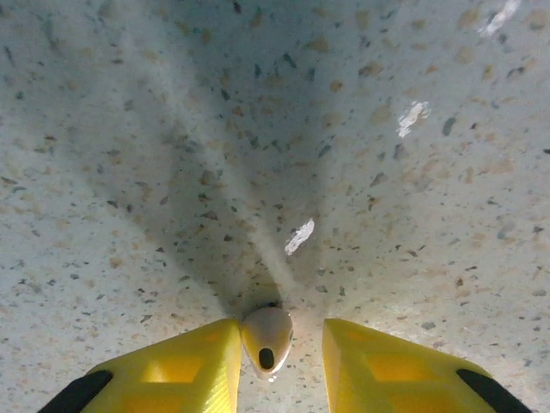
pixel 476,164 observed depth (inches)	2.5
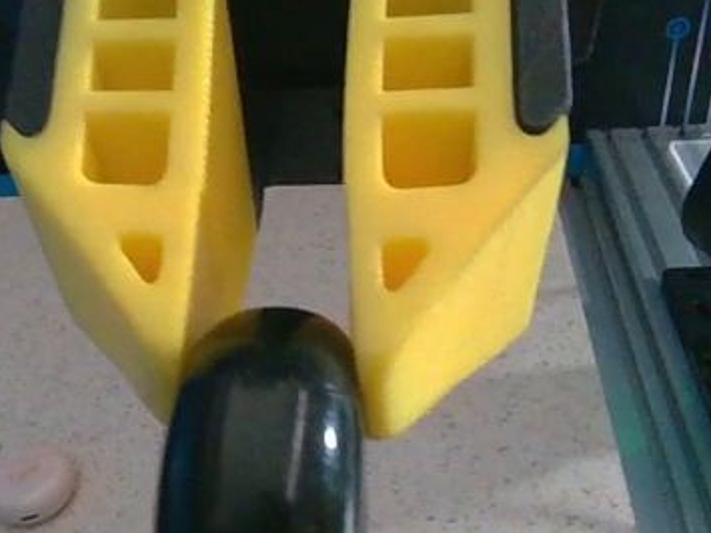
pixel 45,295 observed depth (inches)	22.7
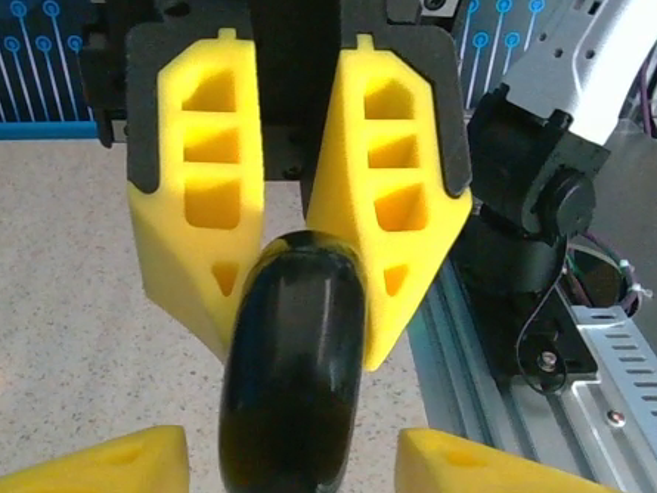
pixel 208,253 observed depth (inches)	4.0
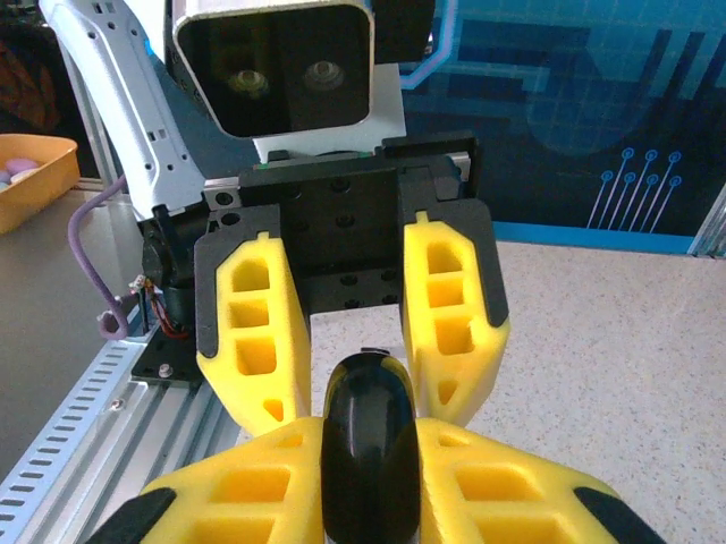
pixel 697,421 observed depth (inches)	17.2
